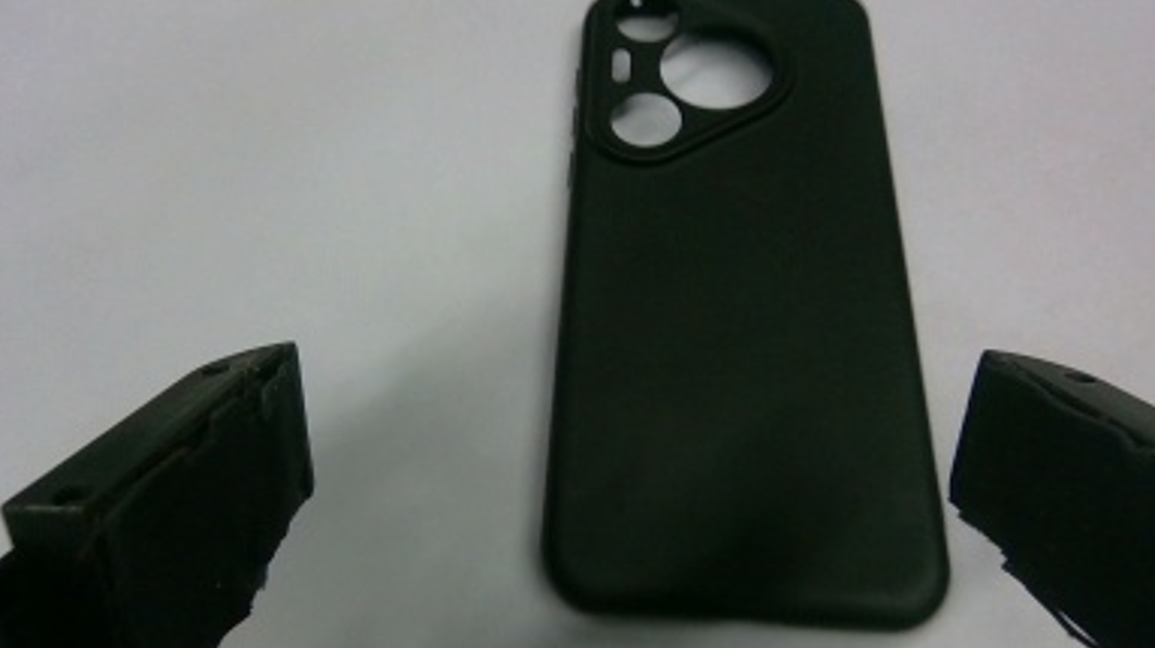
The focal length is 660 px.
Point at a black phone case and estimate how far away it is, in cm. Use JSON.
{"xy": [740, 504], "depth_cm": 12.9}
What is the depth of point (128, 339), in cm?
16.1
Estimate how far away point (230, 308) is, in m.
0.162
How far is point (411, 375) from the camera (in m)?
0.153
